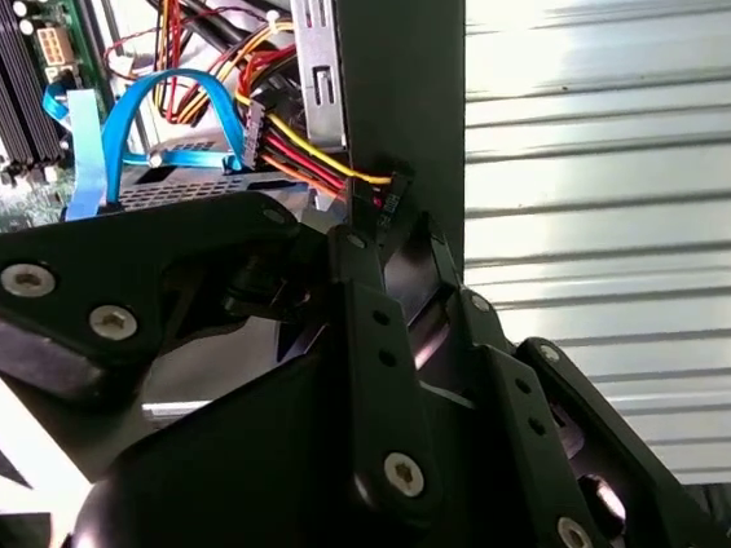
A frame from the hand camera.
What's the z-distance of the spot at (641, 230) from the camera? Round it.

37 cm

What's the distance to the spot at (388, 7) from the camera position? Round it.

14 cm

what is distance between the spot at (722, 442) and the spot at (617, 122)
Round it.

33 cm

